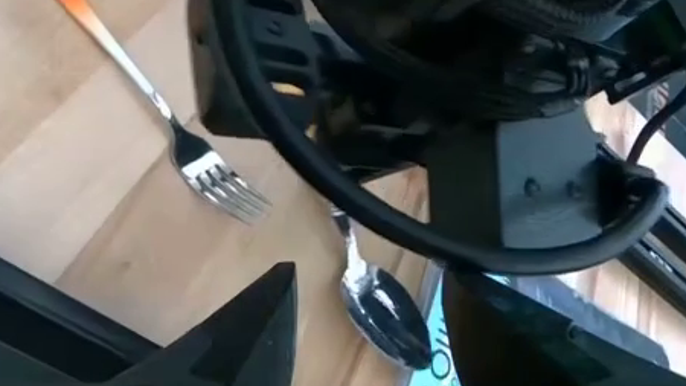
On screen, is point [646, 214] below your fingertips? No.
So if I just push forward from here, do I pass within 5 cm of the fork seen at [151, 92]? No
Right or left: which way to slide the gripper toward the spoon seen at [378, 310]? Right, as far as I can tell.
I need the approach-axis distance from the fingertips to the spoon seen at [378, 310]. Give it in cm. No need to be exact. 12 cm.
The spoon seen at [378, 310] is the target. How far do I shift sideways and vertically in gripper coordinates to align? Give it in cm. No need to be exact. Move 1 cm to the right and 9 cm down.
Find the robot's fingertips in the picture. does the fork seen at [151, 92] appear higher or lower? The fork seen at [151, 92] is higher in the picture.
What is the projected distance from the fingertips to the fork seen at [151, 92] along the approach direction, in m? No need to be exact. That'd be 0.15 m.
